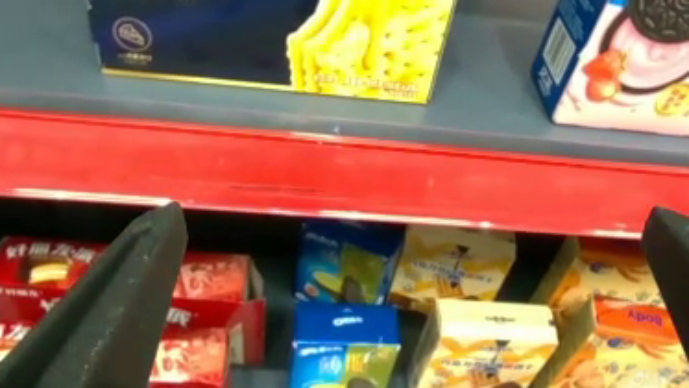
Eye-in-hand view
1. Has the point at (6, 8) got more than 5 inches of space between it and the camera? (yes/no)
yes
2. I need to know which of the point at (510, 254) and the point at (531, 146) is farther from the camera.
The point at (510, 254) is more distant.
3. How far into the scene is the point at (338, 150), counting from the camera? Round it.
It's 10 inches away.
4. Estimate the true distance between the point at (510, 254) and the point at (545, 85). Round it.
approx 12 inches
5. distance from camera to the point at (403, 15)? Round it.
About 10 inches from the camera.
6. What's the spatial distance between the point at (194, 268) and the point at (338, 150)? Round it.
I'd say 13 inches.
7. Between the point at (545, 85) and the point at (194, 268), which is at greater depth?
I'd go with the point at (194, 268).
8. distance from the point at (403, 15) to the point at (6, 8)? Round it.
Approximately 7 inches.
